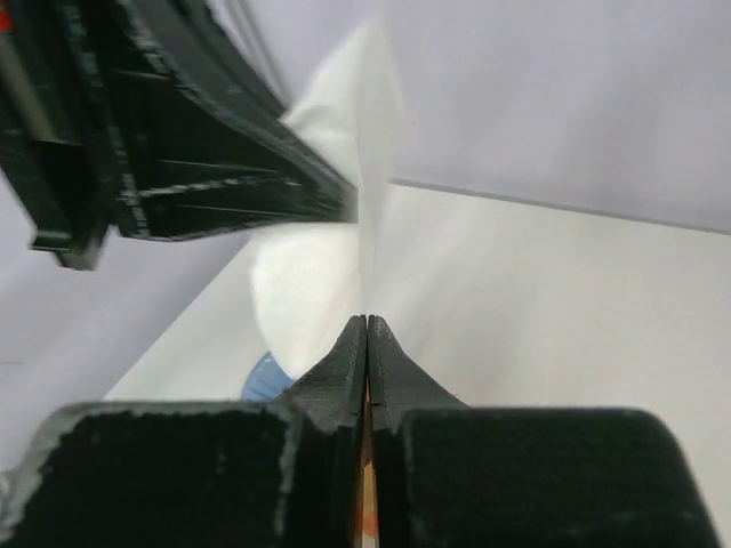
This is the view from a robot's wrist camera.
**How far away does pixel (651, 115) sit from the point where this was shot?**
20 inches

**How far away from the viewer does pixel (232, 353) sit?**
26 inches

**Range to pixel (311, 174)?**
6 inches

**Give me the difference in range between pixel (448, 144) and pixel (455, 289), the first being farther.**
4 inches

